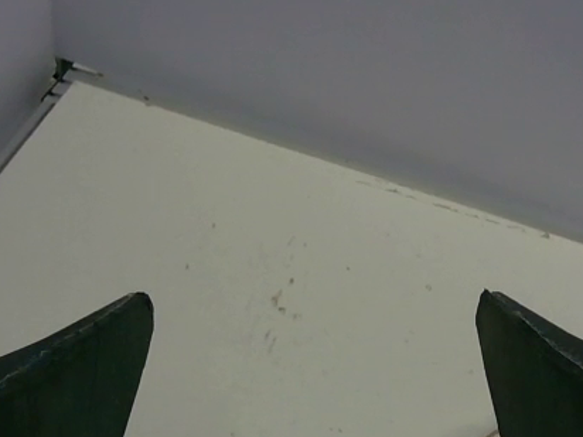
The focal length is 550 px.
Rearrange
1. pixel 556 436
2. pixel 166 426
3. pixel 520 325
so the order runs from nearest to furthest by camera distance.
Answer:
pixel 556 436 → pixel 520 325 → pixel 166 426

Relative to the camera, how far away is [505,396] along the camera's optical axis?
0.13 meters

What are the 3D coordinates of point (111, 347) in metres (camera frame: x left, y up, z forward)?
(0.040, -0.029, 0.128)

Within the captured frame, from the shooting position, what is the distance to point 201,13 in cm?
64.8

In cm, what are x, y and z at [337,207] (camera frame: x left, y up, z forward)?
(-5.7, 1.4, 66.8)

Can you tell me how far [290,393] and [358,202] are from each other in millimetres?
270

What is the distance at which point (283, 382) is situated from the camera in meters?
0.50

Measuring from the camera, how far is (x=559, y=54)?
1.956ft

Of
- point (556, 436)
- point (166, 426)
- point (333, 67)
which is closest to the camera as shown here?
point (556, 436)

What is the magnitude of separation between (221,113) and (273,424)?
41.5 cm

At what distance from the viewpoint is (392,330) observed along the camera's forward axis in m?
0.57

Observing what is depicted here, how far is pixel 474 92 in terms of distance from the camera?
651mm

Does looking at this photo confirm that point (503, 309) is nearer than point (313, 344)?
Yes

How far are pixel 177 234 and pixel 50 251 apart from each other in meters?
0.12

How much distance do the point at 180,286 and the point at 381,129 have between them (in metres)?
0.33

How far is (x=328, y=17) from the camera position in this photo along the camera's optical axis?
62.2cm

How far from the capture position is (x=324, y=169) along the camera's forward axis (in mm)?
707

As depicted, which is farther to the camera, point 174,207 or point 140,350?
point 174,207

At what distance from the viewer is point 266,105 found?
2.356 ft

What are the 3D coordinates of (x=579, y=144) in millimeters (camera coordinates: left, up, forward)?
(-371, 95, 673)

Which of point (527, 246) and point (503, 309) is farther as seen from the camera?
point (527, 246)

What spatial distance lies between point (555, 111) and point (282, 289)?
0.40 m

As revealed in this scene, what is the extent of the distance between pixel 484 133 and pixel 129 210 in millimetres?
437
